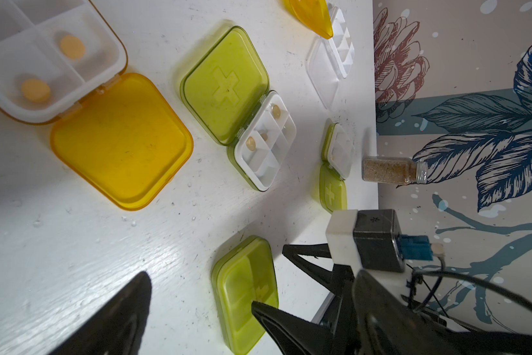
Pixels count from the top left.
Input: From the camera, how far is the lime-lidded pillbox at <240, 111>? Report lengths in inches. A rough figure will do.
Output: Around 9 inches.
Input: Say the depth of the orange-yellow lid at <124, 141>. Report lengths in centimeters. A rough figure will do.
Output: The depth is 15 centimeters.
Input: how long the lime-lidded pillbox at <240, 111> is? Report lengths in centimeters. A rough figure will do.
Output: 13 centimeters.
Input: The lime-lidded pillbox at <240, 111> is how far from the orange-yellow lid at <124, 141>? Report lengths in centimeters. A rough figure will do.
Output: Roughly 12 centimeters in a straight line.
